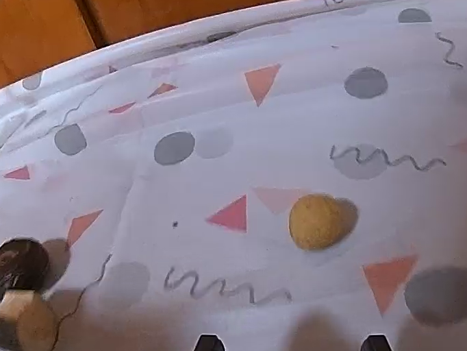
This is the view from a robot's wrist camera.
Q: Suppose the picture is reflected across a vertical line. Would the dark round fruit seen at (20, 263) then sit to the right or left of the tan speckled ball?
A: right
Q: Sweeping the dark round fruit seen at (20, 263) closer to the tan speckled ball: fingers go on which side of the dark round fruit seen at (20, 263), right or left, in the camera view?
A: left
